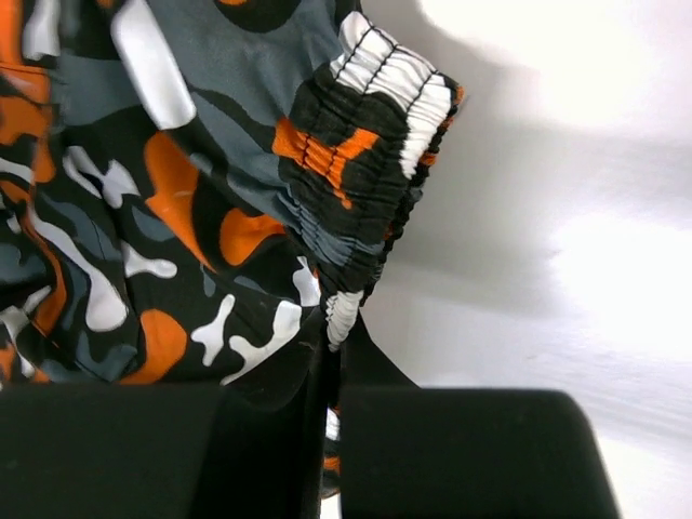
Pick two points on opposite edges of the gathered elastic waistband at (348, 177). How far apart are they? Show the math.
Real size ~ 4.1 cm
Edge pixels: (276, 140), (411, 210)
Size in pixels = sqrt((411 - 276)**2 + (210 - 140)**2) = 152 px
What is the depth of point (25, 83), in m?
0.15
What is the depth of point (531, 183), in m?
0.12
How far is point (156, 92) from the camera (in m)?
0.13
